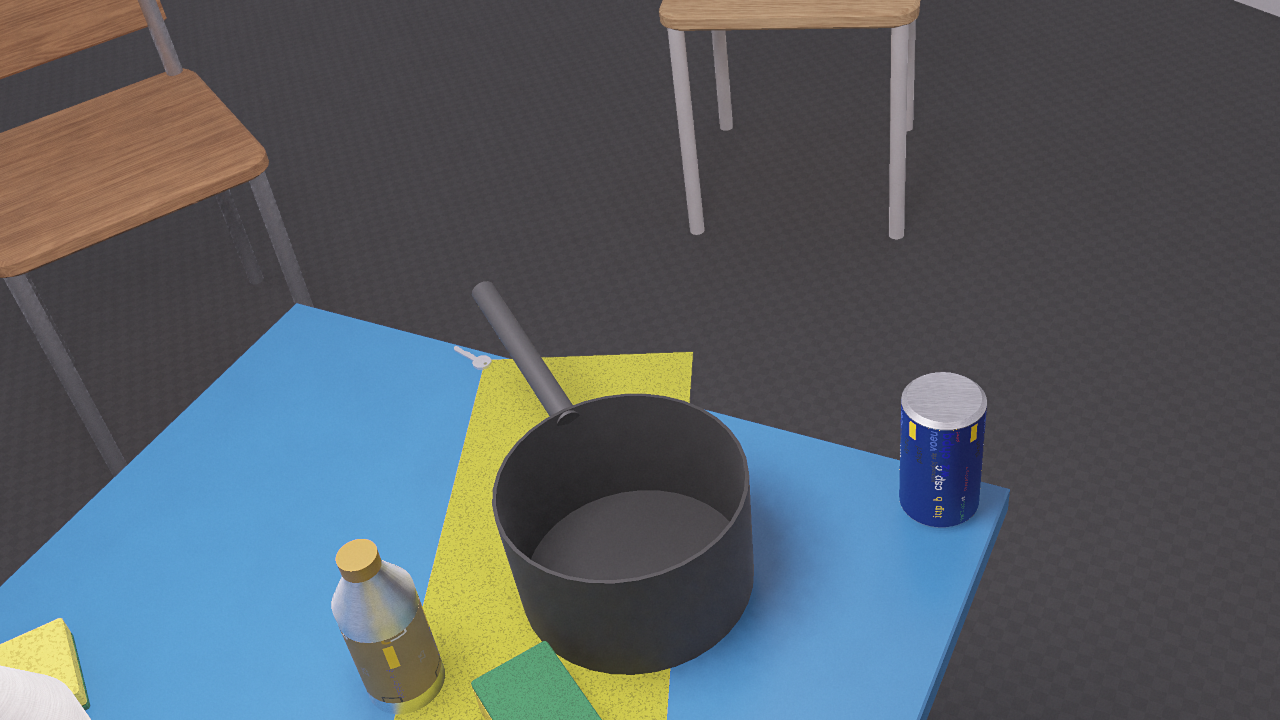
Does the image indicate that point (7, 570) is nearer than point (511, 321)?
No

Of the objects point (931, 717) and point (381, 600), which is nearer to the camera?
point (381, 600)

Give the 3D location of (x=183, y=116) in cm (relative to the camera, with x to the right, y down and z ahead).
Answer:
(-75.2, -40.1, 211.7)

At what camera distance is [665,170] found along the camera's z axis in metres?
2.67

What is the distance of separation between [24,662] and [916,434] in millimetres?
741

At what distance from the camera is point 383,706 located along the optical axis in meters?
0.99

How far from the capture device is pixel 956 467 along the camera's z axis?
101.8cm

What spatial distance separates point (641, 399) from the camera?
1066mm

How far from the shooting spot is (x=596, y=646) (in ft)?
3.20

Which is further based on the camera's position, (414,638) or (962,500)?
(962,500)

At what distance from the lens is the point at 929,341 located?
2175mm

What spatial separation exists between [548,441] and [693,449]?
122mm

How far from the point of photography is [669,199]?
2588mm

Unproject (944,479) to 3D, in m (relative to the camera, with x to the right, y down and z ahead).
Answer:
(0.243, 0.095, 1.026)

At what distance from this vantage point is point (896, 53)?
2.15 m

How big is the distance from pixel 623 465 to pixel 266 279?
1620mm

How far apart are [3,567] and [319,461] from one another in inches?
43.14
